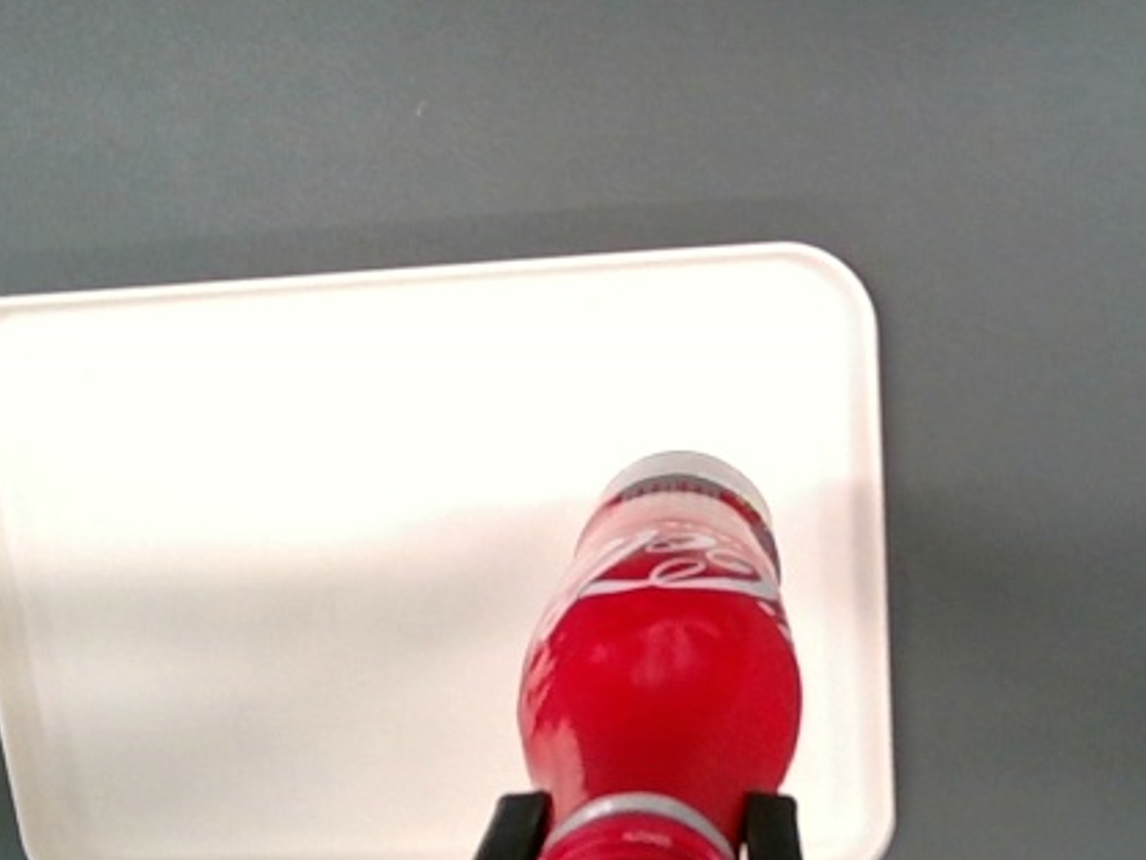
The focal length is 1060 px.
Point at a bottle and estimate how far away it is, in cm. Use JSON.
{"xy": [663, 685], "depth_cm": 16.2}
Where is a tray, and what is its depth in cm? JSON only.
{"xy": [278, 575], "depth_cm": 44.0}
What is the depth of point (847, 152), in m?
0.404
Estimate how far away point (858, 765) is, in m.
0.444
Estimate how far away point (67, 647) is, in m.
0.450
